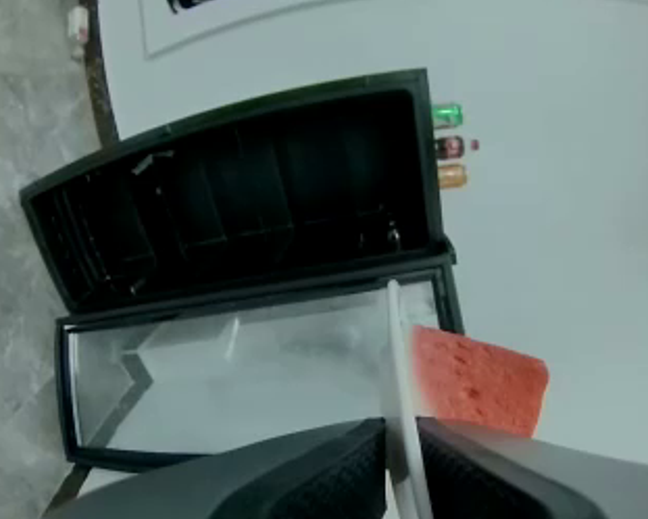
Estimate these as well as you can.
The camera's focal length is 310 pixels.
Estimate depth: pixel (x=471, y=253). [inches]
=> 34.9 inches
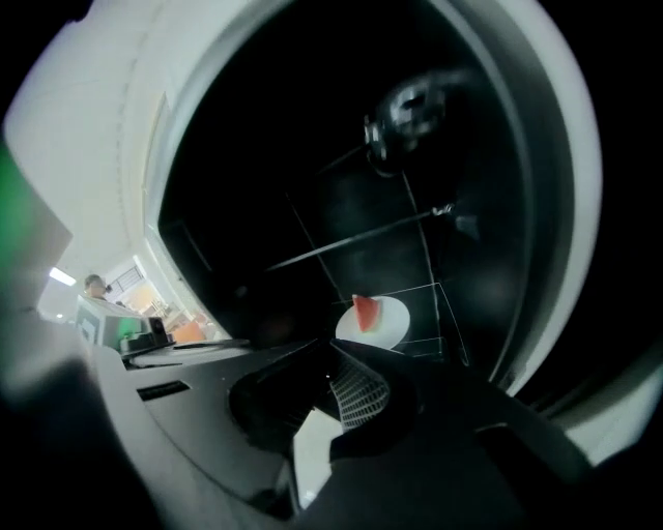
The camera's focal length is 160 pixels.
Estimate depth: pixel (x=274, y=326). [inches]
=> 12.0 inches
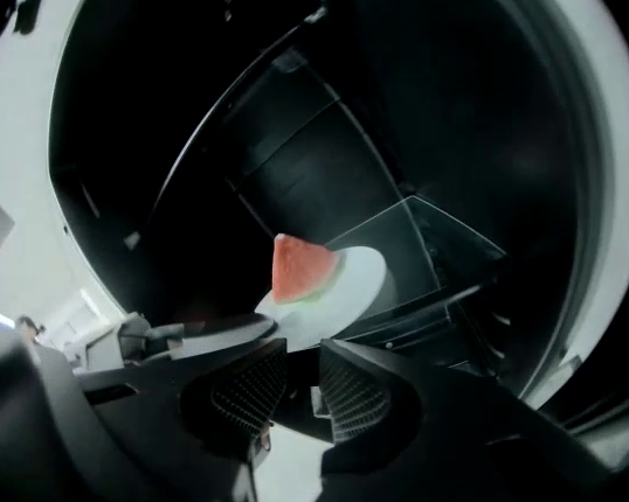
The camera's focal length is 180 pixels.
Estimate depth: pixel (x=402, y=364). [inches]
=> 2.5 inches
